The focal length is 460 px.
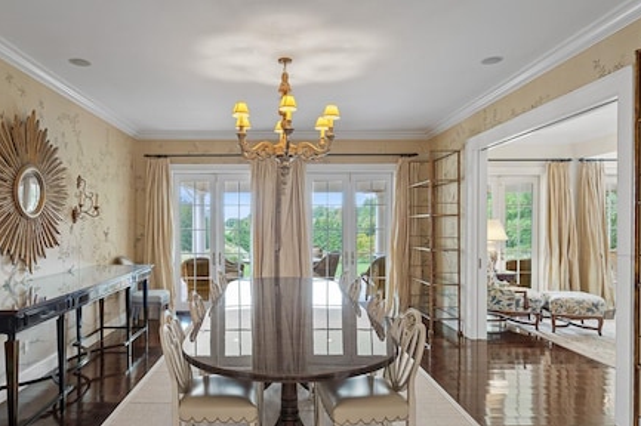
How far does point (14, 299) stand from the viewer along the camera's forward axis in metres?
2.65

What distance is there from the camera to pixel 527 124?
13.8 ft

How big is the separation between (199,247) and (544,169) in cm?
541

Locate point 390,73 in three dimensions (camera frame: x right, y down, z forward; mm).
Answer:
(587, -1204, 4134)

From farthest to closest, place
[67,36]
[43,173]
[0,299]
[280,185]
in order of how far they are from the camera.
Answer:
[280,185] → [43,173] → [67,36] → [0,299]

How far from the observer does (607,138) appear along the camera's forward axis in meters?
7.05

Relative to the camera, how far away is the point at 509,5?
2.95m

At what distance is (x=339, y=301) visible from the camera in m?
3.56

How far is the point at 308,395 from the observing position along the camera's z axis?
3417 mm

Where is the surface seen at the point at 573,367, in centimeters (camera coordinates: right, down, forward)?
(234, 145, 438)

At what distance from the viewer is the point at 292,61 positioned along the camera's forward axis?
374cm

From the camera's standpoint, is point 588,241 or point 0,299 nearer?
point 0,299

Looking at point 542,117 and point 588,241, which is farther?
point 588,241

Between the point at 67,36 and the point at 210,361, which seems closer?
the point at 210,361

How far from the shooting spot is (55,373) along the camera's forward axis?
11.6ft

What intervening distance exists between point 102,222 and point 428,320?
4133 millimetres

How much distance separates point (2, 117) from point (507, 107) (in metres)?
4.33

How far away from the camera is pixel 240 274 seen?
21.5 ft

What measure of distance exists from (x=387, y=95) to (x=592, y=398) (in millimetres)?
3213

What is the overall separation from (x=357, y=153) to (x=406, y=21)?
3.59m

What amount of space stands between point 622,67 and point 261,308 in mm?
2815

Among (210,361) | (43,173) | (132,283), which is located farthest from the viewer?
(132,283)

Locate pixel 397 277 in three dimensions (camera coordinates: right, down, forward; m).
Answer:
(1.06, 0.92, 6.51)
